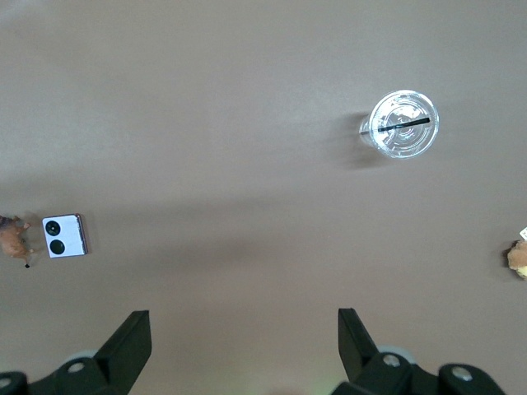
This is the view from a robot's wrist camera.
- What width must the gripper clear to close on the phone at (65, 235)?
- 80 mm
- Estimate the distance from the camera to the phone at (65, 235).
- 637 mm
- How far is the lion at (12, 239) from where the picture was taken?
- 622 mm
